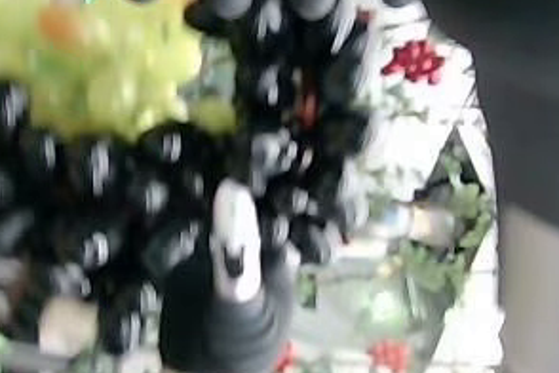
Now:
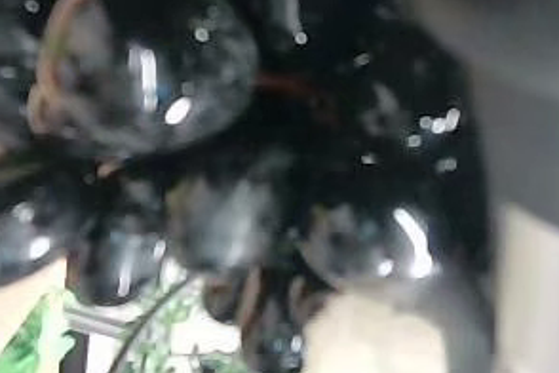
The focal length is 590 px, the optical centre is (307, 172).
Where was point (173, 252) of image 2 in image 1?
moved
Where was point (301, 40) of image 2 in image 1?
moved
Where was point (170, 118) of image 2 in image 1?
moved
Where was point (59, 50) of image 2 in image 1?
moved
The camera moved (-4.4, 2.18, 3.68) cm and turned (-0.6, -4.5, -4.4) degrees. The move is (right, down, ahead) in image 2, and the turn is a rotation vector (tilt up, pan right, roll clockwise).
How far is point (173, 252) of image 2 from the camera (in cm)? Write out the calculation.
In image 1: it moved, so can't triangulate
Depth ≈ 9.7 cm
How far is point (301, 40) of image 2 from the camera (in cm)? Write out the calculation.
In image 1: it moved, so can't triangulate
Depth ≈ 9.1 cm
